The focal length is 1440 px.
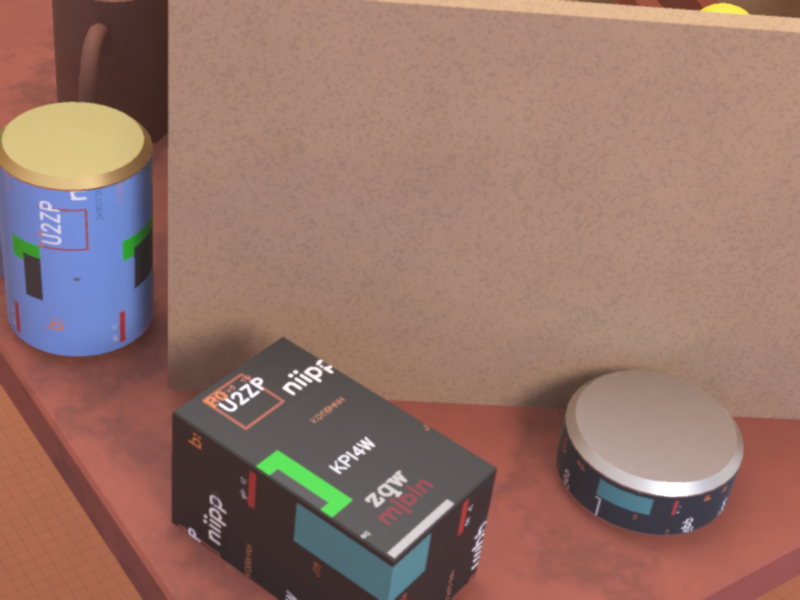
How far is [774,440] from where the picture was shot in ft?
2.401

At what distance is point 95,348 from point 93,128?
0.111 m

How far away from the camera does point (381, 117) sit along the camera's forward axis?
622 millimetres

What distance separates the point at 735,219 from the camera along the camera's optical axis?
2.178 feet

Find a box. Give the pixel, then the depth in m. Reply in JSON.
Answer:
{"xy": [325, 485], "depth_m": 0.580}

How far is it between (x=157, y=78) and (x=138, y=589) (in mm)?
339

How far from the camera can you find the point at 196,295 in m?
0.679

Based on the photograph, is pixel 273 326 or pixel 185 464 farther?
pixel 273 326

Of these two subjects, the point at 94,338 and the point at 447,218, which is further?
the point at 94,338

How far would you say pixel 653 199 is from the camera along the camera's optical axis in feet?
2.148

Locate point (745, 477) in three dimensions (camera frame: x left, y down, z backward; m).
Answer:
(-0.170, 0.087, -0.708)

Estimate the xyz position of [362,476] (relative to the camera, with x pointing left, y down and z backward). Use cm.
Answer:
(1.5, 7.2, -58.6)

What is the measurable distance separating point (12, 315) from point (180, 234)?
123 millimetres

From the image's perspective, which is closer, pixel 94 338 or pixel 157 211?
pixel 94 338

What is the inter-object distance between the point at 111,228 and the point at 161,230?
5.42 inches

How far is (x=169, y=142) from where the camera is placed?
625 millimetres

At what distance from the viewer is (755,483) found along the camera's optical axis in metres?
0.706

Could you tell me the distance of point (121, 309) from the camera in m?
0.714
